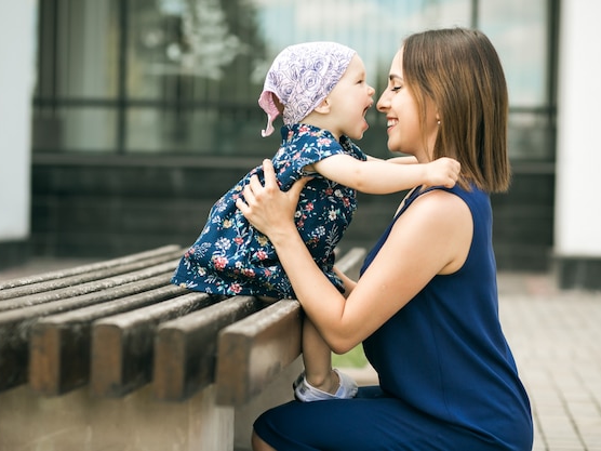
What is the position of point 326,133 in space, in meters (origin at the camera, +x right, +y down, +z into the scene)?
(0.08, -0.27, 2.70)

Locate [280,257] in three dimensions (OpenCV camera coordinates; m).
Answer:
(-0.06, 0.09, 2.51)

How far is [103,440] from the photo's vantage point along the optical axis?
2.35 meters

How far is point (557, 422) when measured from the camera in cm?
442

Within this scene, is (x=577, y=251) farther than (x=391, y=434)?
Yes

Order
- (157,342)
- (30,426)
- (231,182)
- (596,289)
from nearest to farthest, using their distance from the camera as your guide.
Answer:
1. (157,342)
2. (30,426)
3. (596,289)
4. (231,182)

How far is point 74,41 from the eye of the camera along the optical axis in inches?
458

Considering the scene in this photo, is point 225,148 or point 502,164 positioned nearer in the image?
point 502,164

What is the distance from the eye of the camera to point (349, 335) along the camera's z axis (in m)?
2.43

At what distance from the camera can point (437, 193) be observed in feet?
7.95

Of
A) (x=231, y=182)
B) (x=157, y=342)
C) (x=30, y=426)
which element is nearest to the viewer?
(x=157, y=342)

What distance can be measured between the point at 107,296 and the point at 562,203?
7.34 metres

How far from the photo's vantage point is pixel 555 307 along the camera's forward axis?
27.0 ft

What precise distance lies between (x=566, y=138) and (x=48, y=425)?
25.1 ft

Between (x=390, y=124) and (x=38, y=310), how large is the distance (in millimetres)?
1158

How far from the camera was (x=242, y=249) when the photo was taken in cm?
264

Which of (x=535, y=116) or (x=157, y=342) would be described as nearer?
(x=157, y=342)

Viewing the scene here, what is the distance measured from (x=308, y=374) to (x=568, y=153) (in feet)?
23.0

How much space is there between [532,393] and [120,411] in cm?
322

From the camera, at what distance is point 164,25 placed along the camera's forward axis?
11605 millimetres

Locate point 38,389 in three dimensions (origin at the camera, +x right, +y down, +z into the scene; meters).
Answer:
(-0.57, 0.36, 1.97)

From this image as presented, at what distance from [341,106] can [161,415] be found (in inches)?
42.4

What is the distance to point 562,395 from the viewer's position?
498 cm
